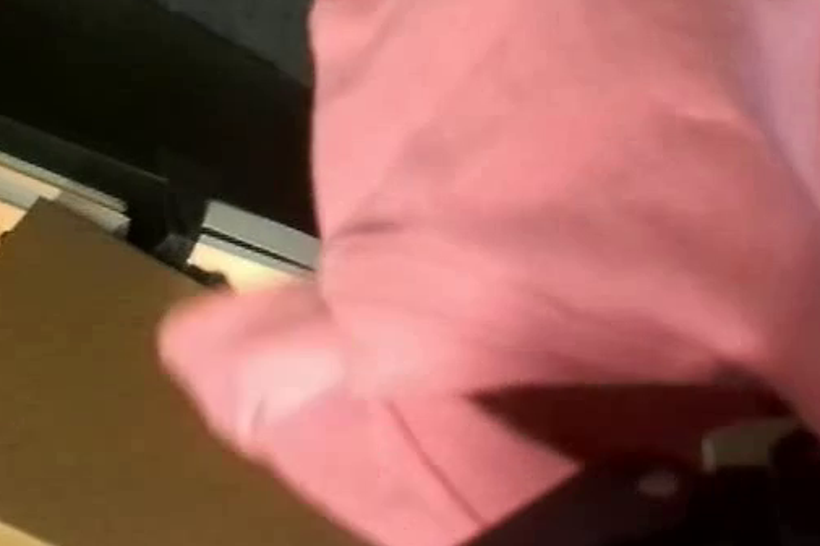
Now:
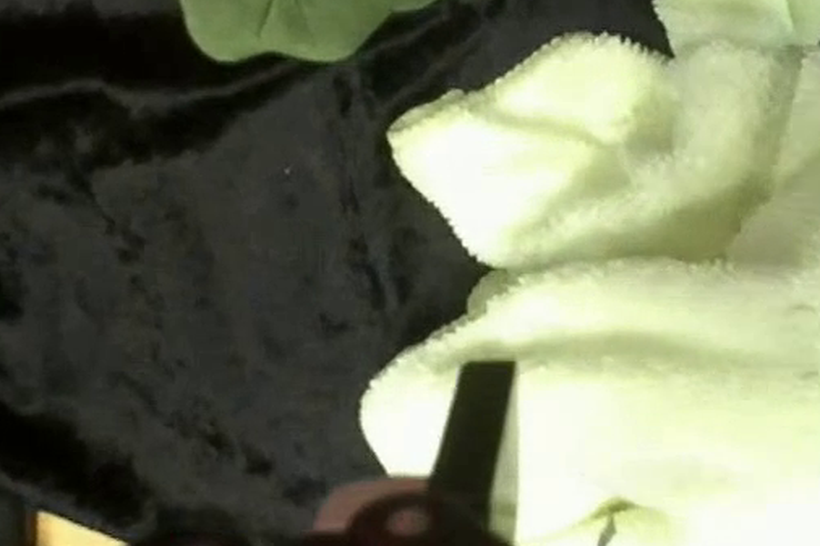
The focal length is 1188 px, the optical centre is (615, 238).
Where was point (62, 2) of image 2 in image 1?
out of view
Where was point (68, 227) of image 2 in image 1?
out of view
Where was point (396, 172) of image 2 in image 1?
out of view
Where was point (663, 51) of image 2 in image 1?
out of view
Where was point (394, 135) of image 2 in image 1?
out of view
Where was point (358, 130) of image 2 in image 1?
out of view
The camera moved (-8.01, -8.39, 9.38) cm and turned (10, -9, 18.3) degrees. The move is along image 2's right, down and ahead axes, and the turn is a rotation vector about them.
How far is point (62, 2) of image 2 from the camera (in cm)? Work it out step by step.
Match in image 1: out of view, so can't triangulate
Depth ≈ 27.6 cm
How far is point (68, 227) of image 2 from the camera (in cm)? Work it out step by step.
Match in image 1: out of view, so can't triangulate
Depth ≈ 29.7 cm
